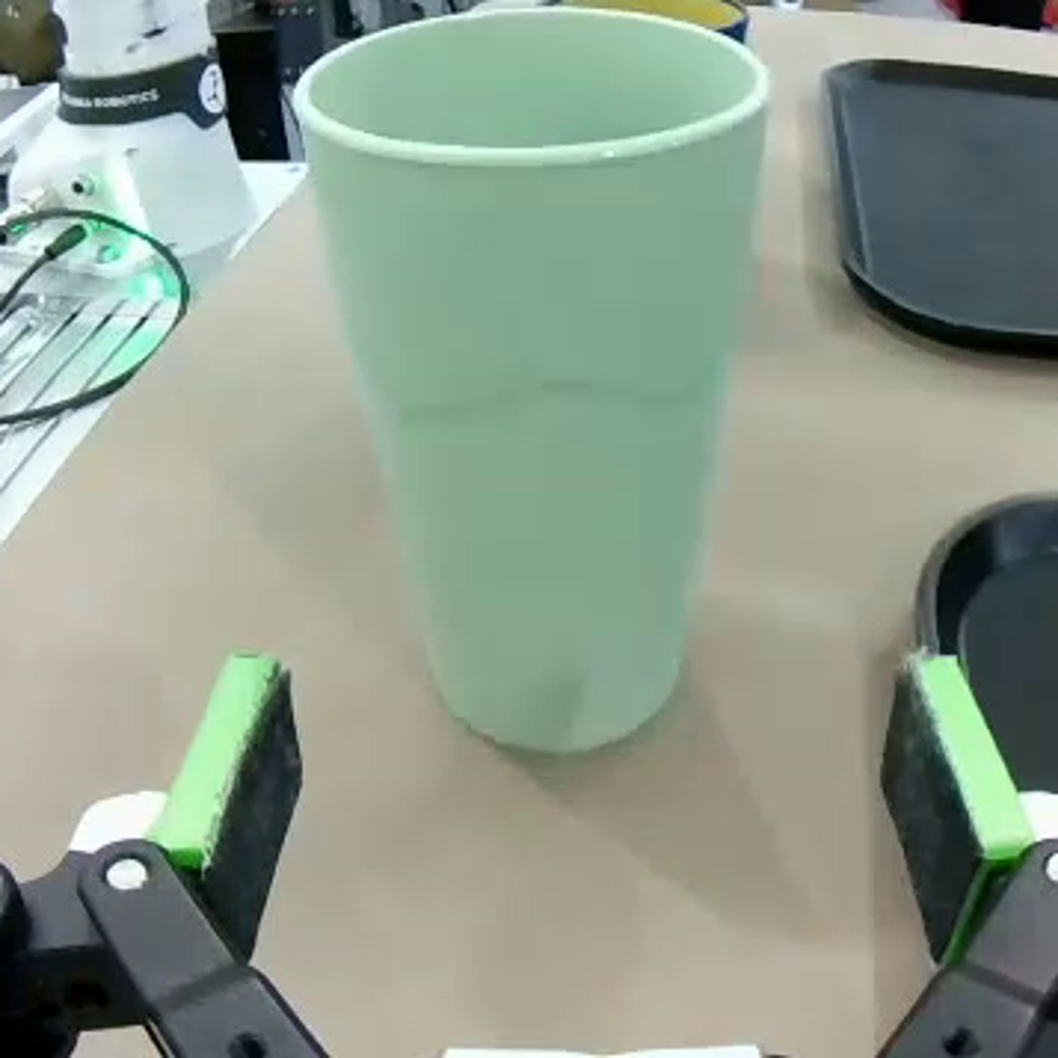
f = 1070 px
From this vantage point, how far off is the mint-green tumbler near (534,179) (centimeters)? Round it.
16 centimeters.
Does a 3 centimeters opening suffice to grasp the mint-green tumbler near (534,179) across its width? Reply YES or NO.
NO.
